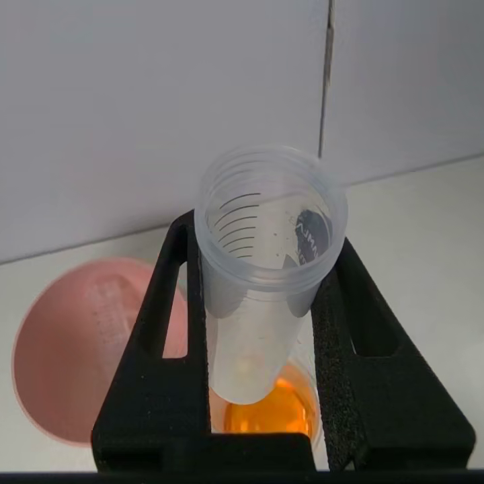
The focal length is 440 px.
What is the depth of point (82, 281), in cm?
39.0
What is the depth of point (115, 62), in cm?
28.6
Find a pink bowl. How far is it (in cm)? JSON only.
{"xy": [79, 320], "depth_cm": 40.4}
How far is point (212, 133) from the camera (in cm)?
35.8
